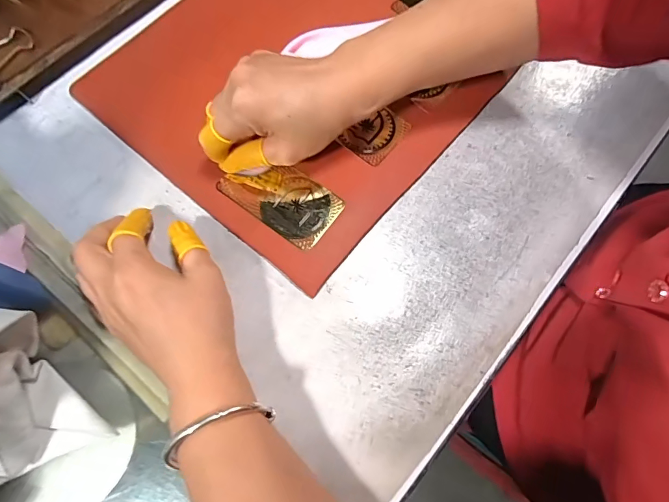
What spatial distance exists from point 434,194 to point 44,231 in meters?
0.287

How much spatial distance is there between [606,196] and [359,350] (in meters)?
0.224

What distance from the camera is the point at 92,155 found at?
0.324 m

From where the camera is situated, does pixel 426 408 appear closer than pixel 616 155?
Yes

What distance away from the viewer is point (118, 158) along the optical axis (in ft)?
1.057

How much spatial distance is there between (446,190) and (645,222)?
0.635 feet

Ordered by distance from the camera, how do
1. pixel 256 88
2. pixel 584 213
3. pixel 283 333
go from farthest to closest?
pixel 584 213, pixel 283 333, pixel 256 88

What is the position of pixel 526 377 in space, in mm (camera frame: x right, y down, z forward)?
(171, 112, 363)

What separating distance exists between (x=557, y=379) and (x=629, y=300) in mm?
148

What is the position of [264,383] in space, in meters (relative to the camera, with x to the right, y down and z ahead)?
(-0.045, 0.085, 0.267)

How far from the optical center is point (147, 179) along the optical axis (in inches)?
12.45

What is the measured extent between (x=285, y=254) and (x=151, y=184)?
0.119m

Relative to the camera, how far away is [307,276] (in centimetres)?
28.9

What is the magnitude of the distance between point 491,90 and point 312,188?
17.4 centimetres

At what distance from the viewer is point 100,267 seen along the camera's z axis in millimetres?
251

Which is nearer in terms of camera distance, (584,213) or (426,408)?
(426,408)

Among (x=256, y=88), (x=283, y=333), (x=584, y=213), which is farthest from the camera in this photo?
(x=584, y=213)

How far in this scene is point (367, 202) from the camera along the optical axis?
30.6 cm

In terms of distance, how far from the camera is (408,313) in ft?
0.931

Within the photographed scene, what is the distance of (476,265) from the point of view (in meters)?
0.295

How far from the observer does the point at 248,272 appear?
0.961ft

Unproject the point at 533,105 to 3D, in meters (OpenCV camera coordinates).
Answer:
(0.167, -0.121, 0.341)

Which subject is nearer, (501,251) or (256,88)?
(256,88)
